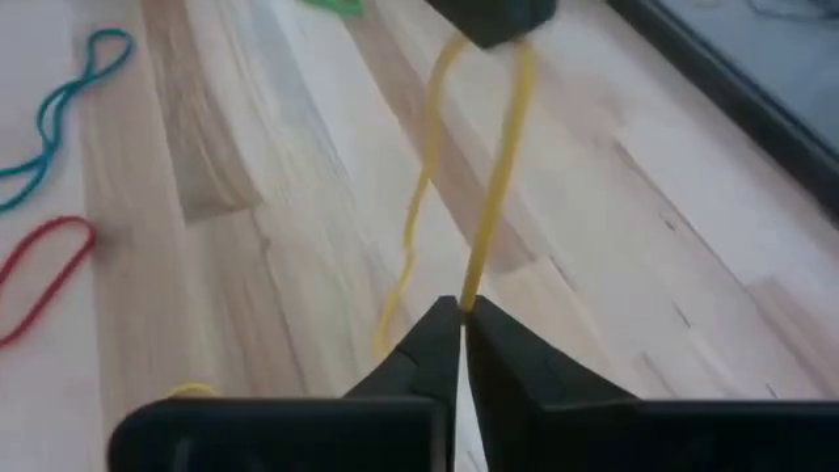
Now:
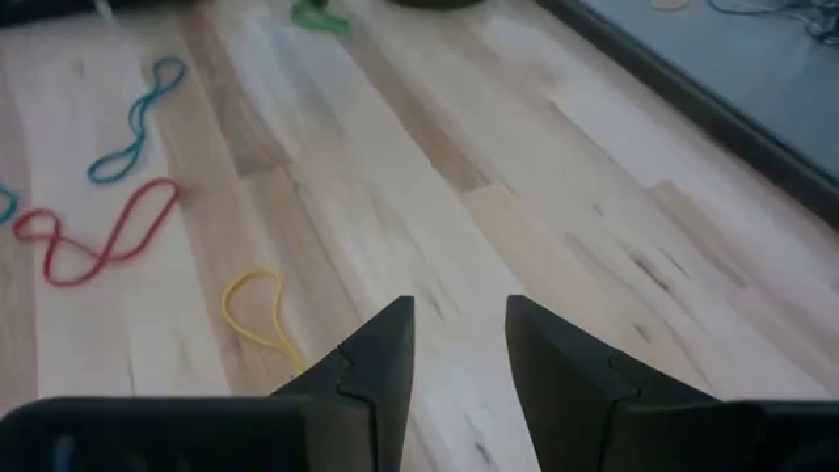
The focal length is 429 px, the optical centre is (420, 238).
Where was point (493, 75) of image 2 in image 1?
[544, 95]
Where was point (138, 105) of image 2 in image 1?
[56, 96]
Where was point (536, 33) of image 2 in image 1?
[600, 41]
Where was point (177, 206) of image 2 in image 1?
[89, 261]
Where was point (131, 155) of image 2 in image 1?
[33, 173]
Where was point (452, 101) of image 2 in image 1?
[489, 129]
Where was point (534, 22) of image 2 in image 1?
[597, 26]
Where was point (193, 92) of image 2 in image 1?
[139, 83]
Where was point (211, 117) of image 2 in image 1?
[159, 123]
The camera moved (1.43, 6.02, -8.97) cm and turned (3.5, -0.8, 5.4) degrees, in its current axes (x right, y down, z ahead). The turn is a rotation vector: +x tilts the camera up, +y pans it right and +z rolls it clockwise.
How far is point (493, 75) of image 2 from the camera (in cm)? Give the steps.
Same point in image 1: (544, 95)
Lens distortion: small
Corrected for the turn = (544, 95) rotated by (-3.5, 0.8, -5.4) degrees = (535, 112)
Parallax in x = 535 - 493 = 42 px
Pixels from centre = 535 - 420 = 115 px
Depth = (focal length * move right - pixels from centre * move ahead) / parallax = (429 * 1.43 - 115 * (-8.97)) / 42 = (613.47 - (-1031.55)) / 42 = 1645.02 / 42 = 39.2 cm
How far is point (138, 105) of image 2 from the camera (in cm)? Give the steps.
Same point in image 1: (56, 96)
Lens distortion: small
Corrected for the turn = (56, 96) rotated by (-3.5, 0.8, -5.4) degrees = (62, 159)
Parallax in x = 62 - 138 = -76 px
Pixels from centre = 62 - 420 = -358 px
Depth = (focal length * move right - pixels from centre * move ahead) / parallax = (429 * 1.43 - (-358) * (-8.97)) / (-76) = (613.47 - 3211.26) / (-76) = -2597.79 / (-76) = 34.2 cm
